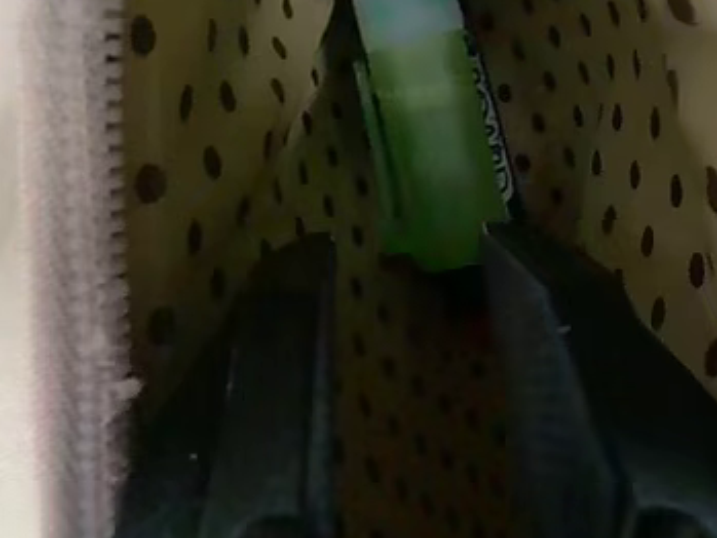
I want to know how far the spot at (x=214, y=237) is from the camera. about 8.4 centimeters
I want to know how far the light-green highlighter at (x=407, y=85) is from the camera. about 12.3 centimeters
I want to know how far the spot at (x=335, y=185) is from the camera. about 12.2 centimeters
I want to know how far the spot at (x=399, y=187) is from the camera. about 12.5 centimeters
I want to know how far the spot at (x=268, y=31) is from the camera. about 10.7 centimeters
